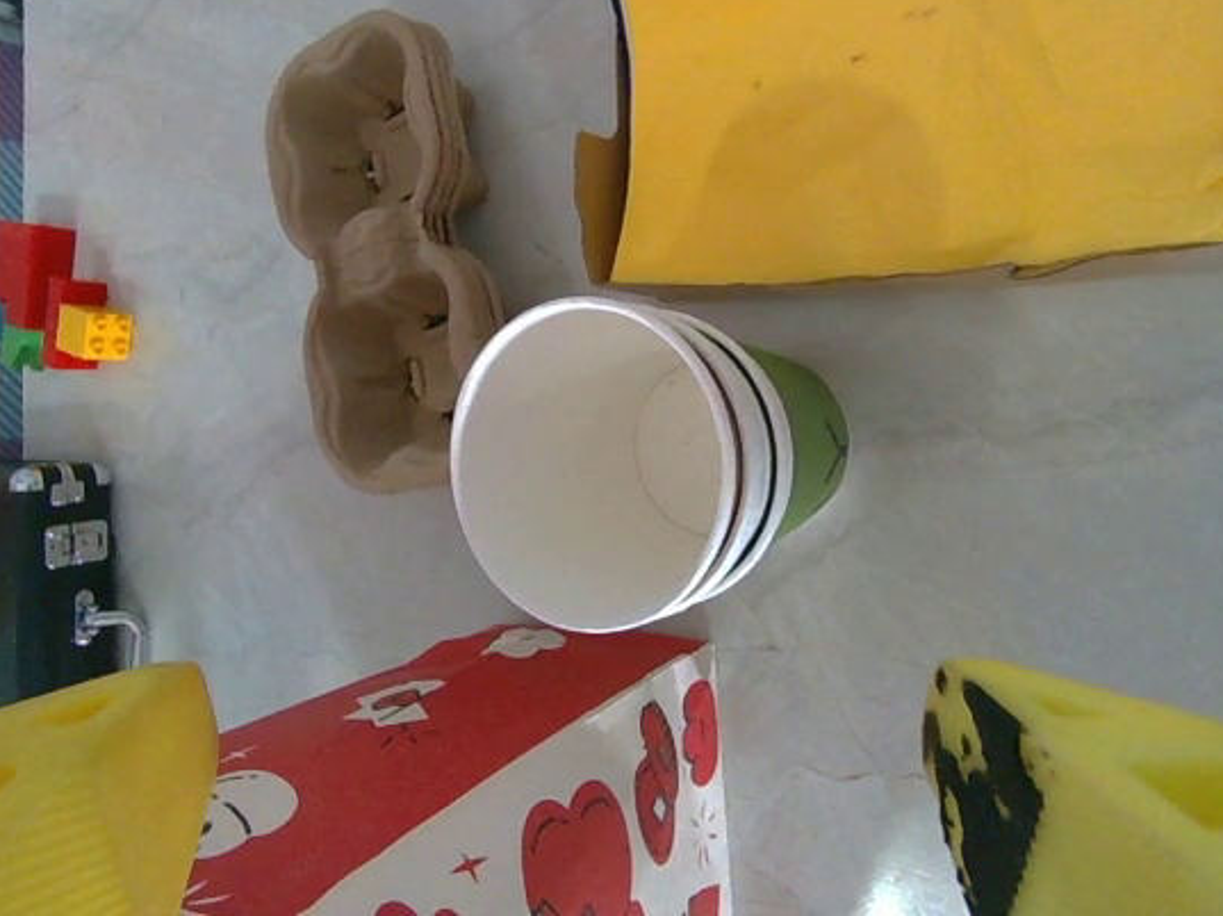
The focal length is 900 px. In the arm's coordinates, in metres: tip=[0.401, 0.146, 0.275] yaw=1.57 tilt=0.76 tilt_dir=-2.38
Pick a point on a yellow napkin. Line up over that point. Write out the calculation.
Yellow napkin: at (955, 44)
Going straight down, the gripper lands at: (975, 509)
Error right in the image ≈ 0.006 m (measured in the arm's xy plane; from this camera angle, the point appears left of the landing spot)
Error up in the image ≈ 0.149 m
Image right, in the arm's axes = (cos(yaw), sin(yaw)) = (cos(1.57), sin(1.57)) = (0.001, 1.000)
Image up, in the arm's axes = (-sin(yaw), cos(yaw)) = (-1.000, 0.001)
Move = error right · image right + error up · image up = 0.006 · (0.001, 1.000) + 0.149 · (-1.000, 0.001) = (-0.149, 0.006) m
New position = tip + move = (0.401, 0.146) + (-0.149, 0.006) = (0.252, 0.152) m
Distance to move = √((-0.149)² + 0.006²) = 0.149 m
Lined up before moving (within 0.02 m)? 0.149 ≥ 0.02, so no
